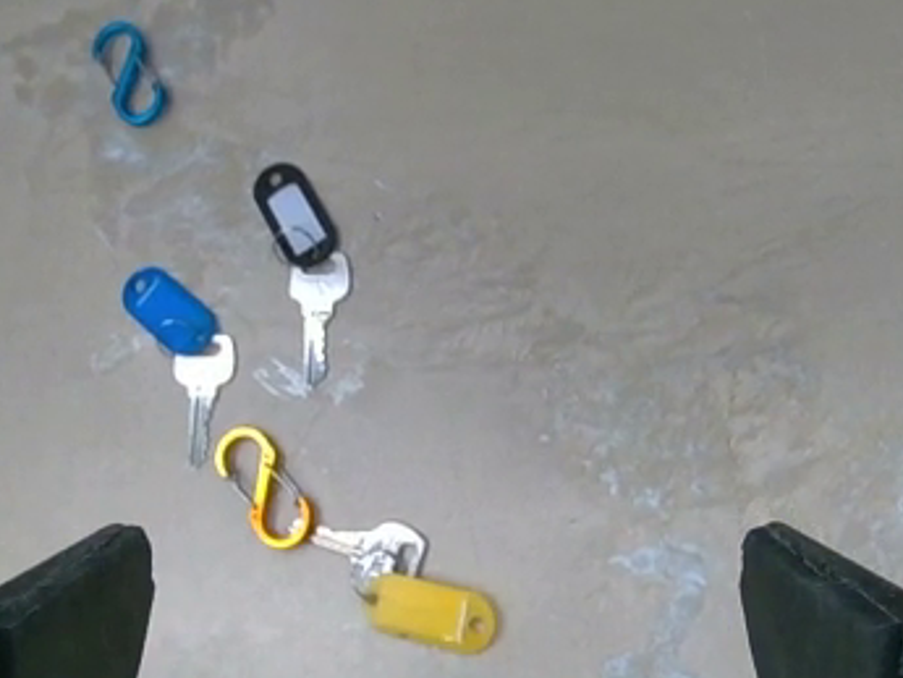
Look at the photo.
Input: To keep away from the blue-tagged key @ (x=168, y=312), should the gripper head left or head right?
Output: right
Input: Is advancing the gripper 380 millimeters enough to take its fingertips past the blue-tagged key? Reply YES or NO.
Output: YES
Input: To get to the blue-tagged key, does the blue carabiner hook need to travel up or down in the frame?
Output: down
Input: So in this frame, is the gripper off to the right or the left of the blue carabiner hook?
Output: right
